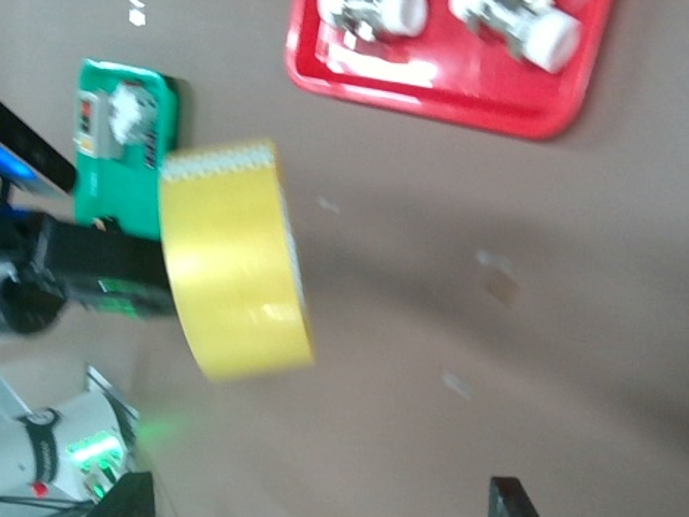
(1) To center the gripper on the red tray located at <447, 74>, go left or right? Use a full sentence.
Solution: In this image, the red tray located at <447, 74> sits on the gripper's right.
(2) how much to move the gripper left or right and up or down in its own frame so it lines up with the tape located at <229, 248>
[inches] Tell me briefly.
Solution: Go 1.8 in to the left and 2.5 in up.
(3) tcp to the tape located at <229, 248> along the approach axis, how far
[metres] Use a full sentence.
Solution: The forward offset of the tape located at <229, 248> from the gripper's fingertips along the gripper's axis is 0.088 m.
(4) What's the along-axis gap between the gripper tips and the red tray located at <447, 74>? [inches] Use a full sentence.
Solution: The red tray located at <447, 74> lies ahead of the gripper tips, along the gripper axis, by 15.0 in.
